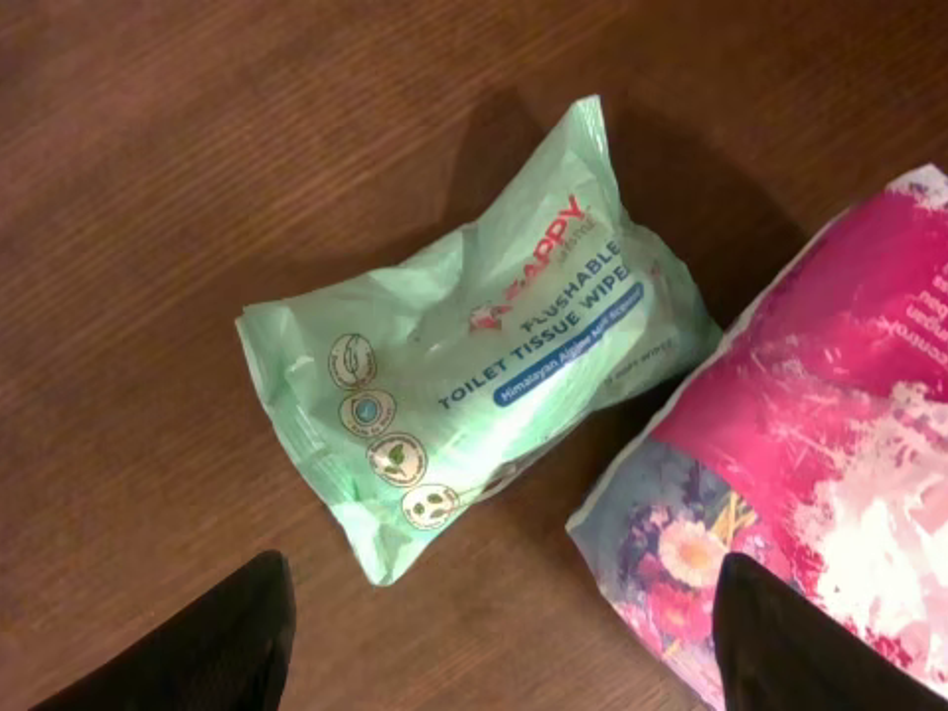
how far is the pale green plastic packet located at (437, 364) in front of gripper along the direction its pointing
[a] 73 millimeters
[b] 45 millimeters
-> a
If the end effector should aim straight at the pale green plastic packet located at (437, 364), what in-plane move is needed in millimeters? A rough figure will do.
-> Left by 15 millimeters, then up by 2 millimeters.
